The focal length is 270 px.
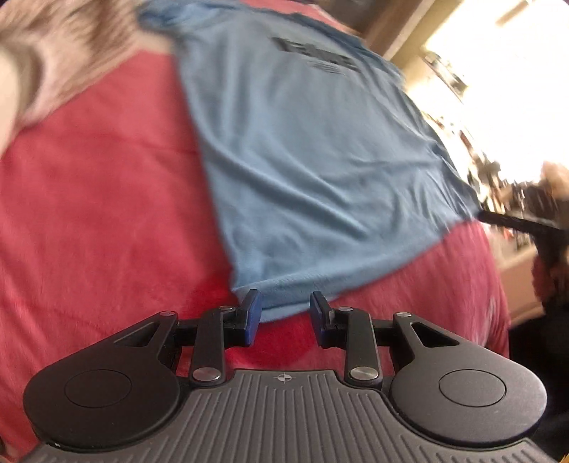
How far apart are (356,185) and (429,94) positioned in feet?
7.332

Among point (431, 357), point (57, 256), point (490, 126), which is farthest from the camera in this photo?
point (490, 126)

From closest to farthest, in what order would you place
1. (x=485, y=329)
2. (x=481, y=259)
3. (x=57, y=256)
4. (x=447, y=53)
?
(x=57, y=256) → (x=485, y=329) → (x=481, y=259) → (x=447, y=53)

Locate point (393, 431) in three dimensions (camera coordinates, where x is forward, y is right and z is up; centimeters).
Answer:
(3.7, 2.1, -3.8)

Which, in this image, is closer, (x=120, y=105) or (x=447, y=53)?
(x=120, y=105)

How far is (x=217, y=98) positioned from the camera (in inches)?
8.85

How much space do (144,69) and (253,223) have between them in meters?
0.198

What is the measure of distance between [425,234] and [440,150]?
23.8 centimetres

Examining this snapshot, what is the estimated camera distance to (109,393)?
0.139 feet

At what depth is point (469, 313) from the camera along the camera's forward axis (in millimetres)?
278

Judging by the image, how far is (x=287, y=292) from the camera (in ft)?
0.582

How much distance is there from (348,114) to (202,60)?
194 millimetres

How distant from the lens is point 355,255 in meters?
0.221

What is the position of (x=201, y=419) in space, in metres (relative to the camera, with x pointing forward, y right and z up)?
(0.042, -0.016, -0.037)

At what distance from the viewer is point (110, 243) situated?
0.447ft

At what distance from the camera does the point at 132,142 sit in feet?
0.549

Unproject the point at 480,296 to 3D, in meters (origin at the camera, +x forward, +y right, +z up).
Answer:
(0.306, 0.288, -0.092)

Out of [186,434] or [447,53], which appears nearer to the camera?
[186,434]

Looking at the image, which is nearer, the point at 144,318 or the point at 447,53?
the point at 144,318

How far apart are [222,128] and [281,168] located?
6.1 centimetres

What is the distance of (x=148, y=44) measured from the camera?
8.67 inches

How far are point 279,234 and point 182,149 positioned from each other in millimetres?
99

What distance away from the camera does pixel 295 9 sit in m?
0.519
